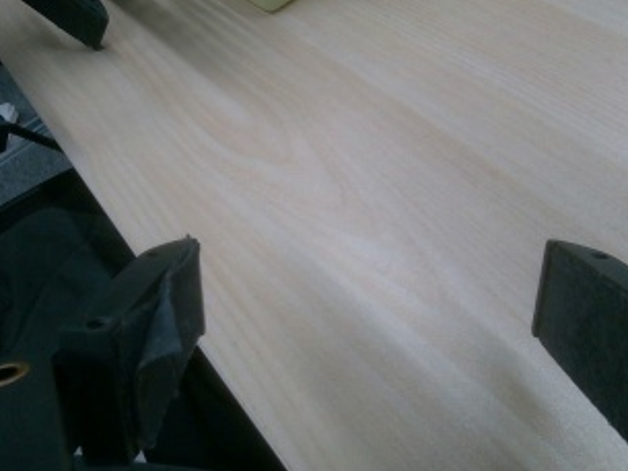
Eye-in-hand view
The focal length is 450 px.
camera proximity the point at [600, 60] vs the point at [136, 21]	the point at [600, 60]
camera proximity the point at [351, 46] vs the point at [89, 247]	the point at [351, 46]
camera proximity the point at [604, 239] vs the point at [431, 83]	the point at [604, 239]
